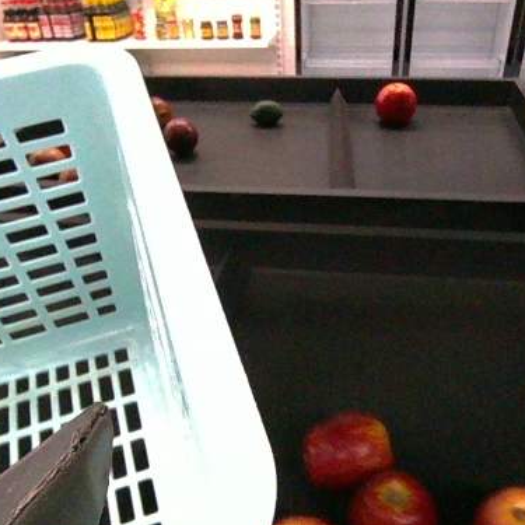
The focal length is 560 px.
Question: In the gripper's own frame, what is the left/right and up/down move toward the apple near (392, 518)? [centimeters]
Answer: Go 7.3 cm to the right and 32.1 cm down.

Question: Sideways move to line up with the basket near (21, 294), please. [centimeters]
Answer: Roughly 18.9 cm to the left.

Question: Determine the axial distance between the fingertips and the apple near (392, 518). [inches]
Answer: 9.3 in or so.

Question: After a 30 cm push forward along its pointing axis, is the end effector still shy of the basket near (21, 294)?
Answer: no

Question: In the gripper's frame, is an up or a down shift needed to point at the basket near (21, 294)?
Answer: Shift down.

